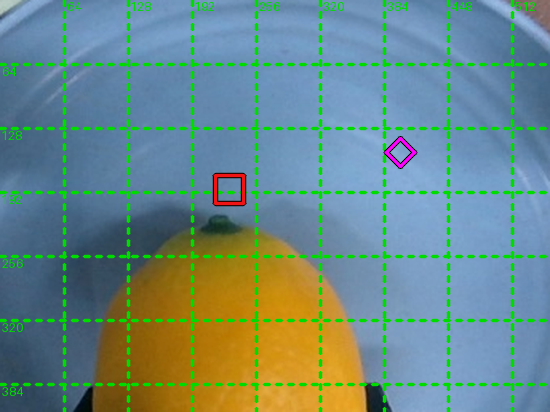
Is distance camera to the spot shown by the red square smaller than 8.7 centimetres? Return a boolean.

False

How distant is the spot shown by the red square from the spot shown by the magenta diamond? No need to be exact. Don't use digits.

Four centimetres.

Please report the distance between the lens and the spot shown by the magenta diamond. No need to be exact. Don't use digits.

Fifteen centimetres.

